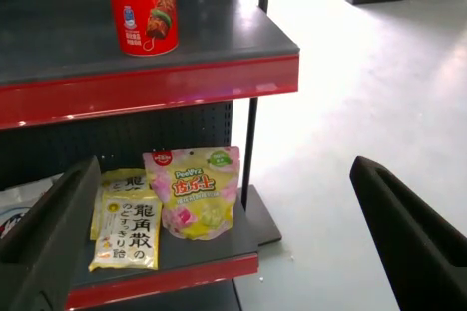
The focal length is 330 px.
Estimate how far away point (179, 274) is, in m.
0.65
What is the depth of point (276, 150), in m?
1.76
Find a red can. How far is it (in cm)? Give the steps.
Location: (145, 18)
Edges: (116, 27), (177, 27)
Size in pixels = 177 - 116 = 61 px
Physical size ≈ 6.2 cm
Distance = focal length × physical size / size in pixels = 330 × 6.2 / 61 = 33.5 cm
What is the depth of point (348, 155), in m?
1.75
